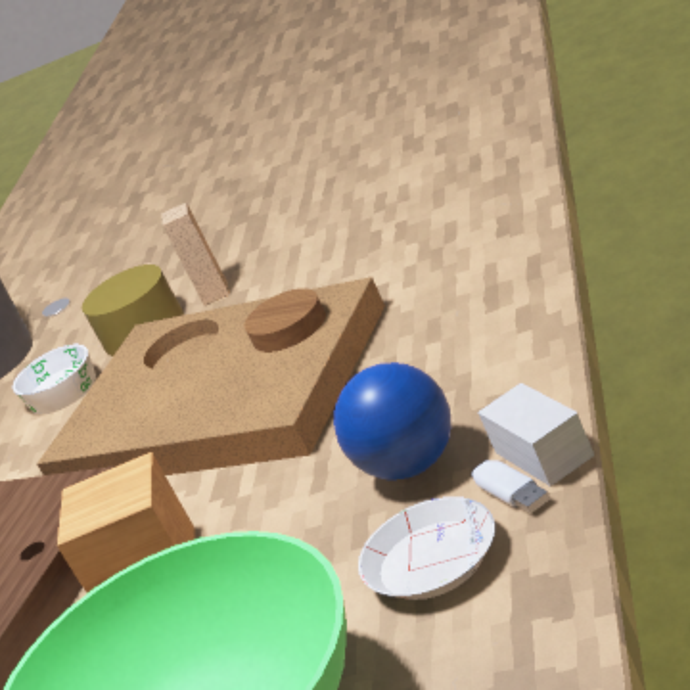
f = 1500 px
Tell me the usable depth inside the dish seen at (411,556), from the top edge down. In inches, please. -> 0.3
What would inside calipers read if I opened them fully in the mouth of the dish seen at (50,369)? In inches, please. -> 2.0
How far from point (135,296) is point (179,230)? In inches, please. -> 2.0
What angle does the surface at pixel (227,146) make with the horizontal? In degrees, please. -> 0
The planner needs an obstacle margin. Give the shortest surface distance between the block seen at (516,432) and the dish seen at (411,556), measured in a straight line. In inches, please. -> 1.2
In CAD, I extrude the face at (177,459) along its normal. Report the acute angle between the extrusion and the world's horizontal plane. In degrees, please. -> 0
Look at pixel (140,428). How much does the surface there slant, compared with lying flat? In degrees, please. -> 0
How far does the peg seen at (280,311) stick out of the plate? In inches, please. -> 0.5
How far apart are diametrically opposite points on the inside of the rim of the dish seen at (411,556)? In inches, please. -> 2.4
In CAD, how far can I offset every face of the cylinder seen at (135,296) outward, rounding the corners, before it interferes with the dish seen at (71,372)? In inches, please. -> 0.5
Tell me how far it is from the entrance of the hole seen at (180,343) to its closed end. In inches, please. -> 0.4
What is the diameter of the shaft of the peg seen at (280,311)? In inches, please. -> 1.8
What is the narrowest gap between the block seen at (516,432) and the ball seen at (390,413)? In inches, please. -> 0.6
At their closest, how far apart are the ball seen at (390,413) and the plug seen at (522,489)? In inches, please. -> 0.8
